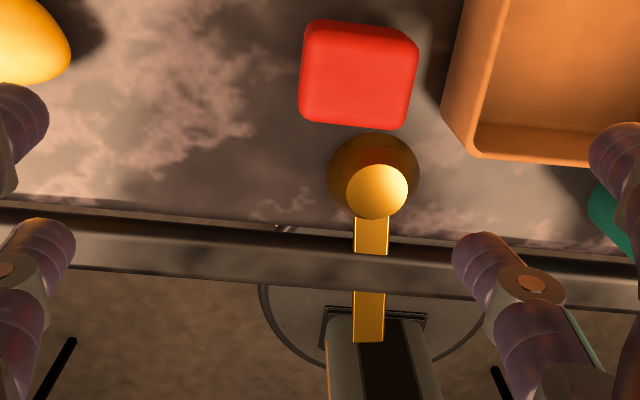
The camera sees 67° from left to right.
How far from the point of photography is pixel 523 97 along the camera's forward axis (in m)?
0.28

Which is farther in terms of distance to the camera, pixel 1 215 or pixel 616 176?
pixel 1 215

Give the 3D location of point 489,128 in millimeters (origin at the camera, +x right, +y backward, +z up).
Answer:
(94, -271, 40)

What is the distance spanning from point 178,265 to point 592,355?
253 millimetres

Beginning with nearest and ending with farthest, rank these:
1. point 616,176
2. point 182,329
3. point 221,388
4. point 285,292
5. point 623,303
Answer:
1. point 616,176
2. point 623,303
3. point 285,292
4. point 182,329
5. point 221,388

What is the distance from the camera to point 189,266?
31.7cm

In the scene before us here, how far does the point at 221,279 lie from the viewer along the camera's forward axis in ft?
1.06

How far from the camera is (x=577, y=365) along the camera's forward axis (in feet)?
0.37

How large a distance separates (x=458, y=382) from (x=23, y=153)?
5.902 feet

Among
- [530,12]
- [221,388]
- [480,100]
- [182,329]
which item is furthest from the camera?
[221,388]

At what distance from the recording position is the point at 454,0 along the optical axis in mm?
255

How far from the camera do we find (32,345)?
11.9 centimetres

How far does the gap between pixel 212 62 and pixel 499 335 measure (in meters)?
0.20

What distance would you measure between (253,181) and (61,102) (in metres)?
0.12

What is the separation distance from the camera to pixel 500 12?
20.7 centimetres

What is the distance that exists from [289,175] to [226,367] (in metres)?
1.48

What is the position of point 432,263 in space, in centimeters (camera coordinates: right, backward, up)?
(7.5, -32.4, -4.2)

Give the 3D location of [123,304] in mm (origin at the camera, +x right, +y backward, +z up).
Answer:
(-603, -1491, -321)

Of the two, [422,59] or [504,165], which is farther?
[504,165]

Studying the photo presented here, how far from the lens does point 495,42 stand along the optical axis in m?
0.21

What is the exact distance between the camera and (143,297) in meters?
1.48

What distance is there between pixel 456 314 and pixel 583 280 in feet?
3.03

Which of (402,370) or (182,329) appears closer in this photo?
(402,370)
